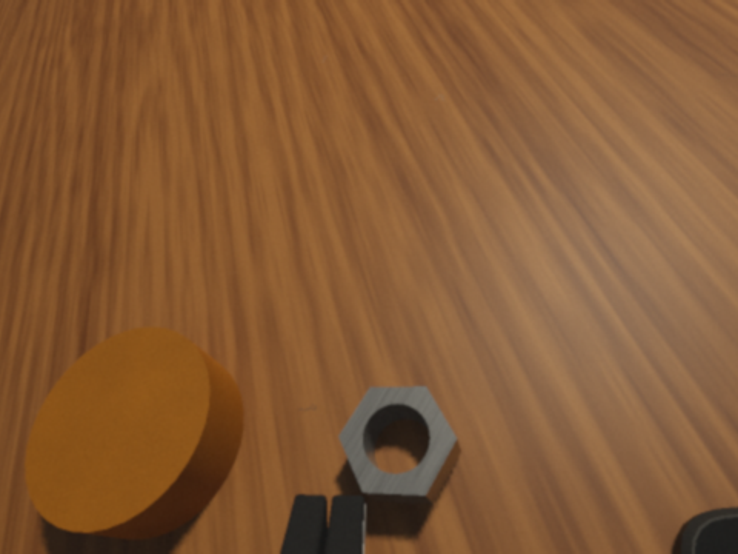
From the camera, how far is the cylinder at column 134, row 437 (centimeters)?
Measured from the camera, the cylinder at column 134, row 437 is 12.8 cm away.
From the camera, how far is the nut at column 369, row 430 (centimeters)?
Measured from the camera, the nut at column 369, row 430 is 12.6 cm away.
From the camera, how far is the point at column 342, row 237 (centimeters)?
Measured from the camera, the point at column 342, row 237 is 17.5 cm away.
